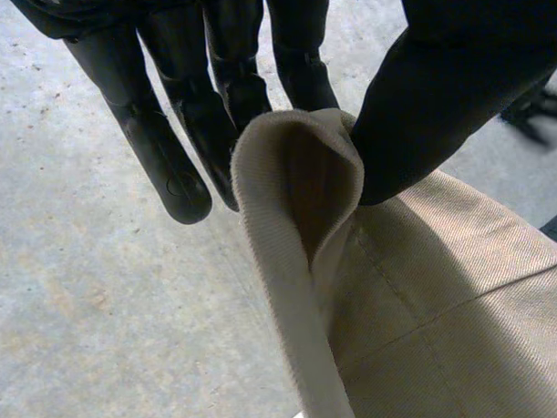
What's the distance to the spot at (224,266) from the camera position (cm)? About 73.9 cm.
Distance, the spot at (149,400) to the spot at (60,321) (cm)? About 21.4 cm.
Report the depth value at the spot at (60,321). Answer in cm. About 62.9 cm.
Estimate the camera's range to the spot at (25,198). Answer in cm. About 64.7 cm.
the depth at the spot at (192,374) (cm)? About 68.1 cm.
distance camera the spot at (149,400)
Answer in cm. About 65.0 cm.
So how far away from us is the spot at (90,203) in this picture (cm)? About 68.0 cm.
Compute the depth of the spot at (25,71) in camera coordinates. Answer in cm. About 68.6 cm.
